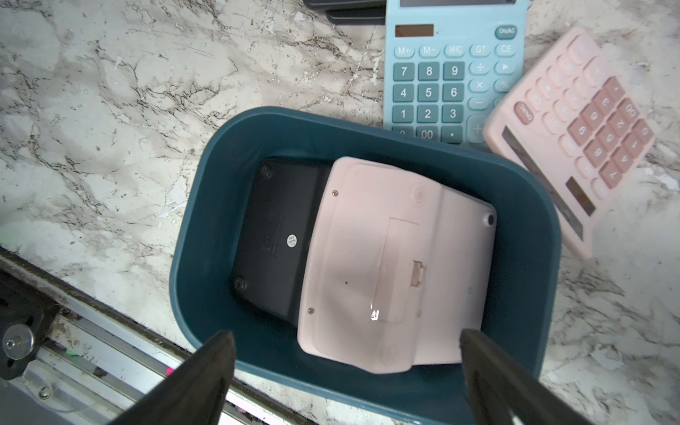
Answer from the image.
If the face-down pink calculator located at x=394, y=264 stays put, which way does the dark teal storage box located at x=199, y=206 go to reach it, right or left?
right
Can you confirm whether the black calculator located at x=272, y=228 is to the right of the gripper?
no
